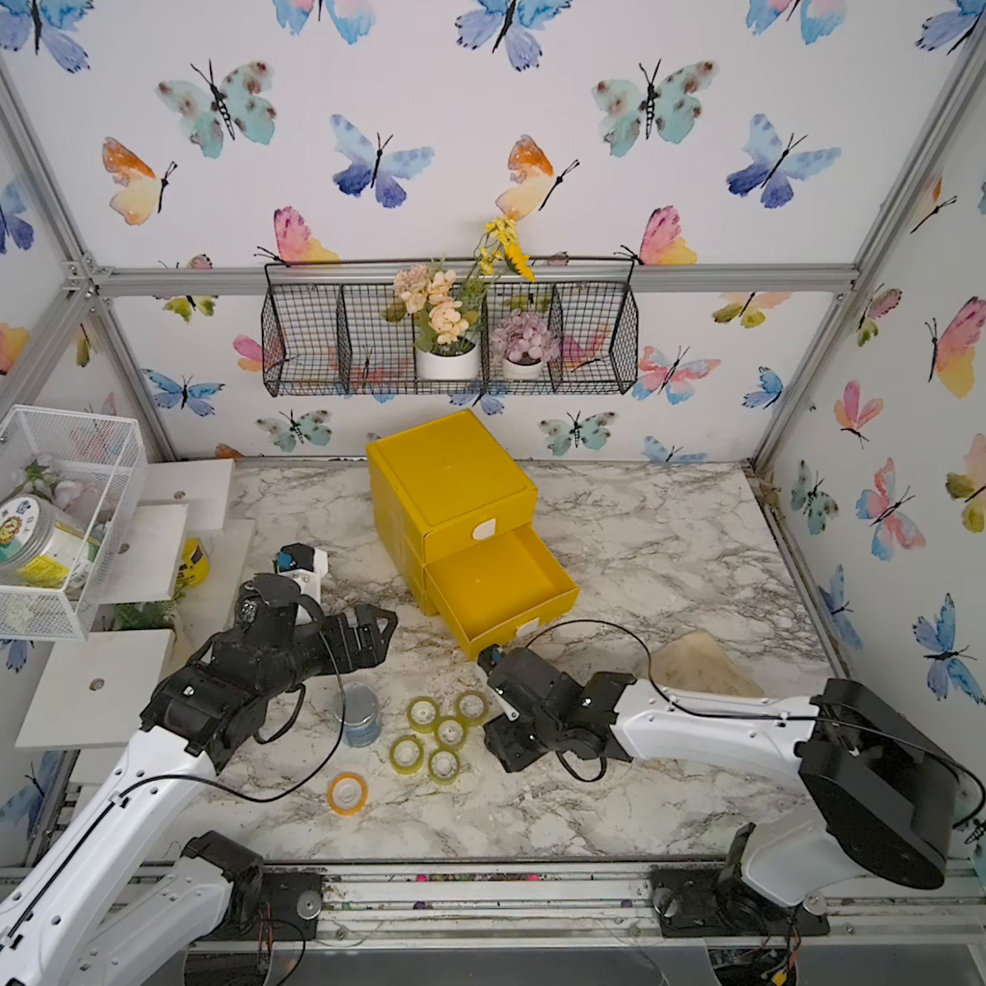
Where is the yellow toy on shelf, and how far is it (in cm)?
(195, 567), 100.2 cm
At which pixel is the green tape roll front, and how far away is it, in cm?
(444, 764), 86.4 cm
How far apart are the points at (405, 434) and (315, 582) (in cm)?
36.5
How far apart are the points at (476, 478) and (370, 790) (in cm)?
45.9
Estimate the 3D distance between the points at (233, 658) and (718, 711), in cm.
43.0
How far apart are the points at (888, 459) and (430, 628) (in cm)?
73.5
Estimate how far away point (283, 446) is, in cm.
125.7
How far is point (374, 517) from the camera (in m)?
1.087
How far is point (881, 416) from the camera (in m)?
0.946
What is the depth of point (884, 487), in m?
0.933
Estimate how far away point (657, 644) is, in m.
0.987
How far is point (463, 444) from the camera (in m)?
0.956
